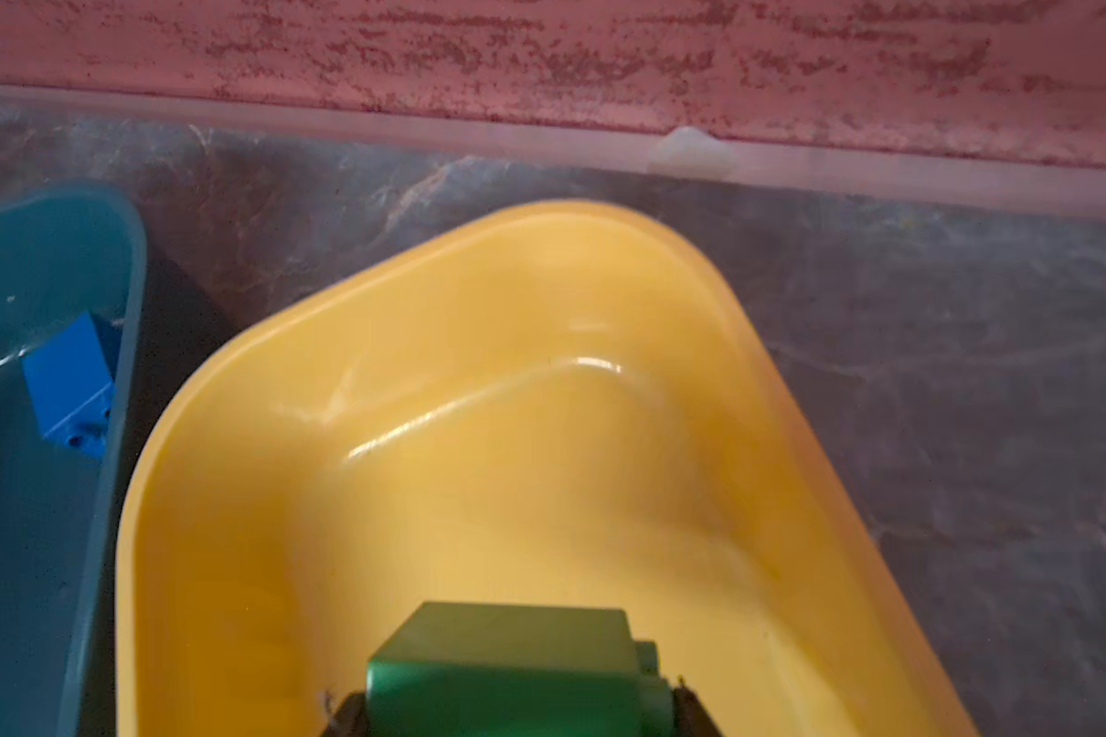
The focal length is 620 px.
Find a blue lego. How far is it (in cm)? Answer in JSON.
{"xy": [69, 365], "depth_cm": 23.1}
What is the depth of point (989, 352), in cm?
18.2
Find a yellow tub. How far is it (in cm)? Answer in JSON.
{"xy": [514, 423], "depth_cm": 20.7}
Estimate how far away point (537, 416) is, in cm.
20.6
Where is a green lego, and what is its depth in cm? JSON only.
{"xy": [520, 711], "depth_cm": 8.2}
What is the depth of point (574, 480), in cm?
19.5
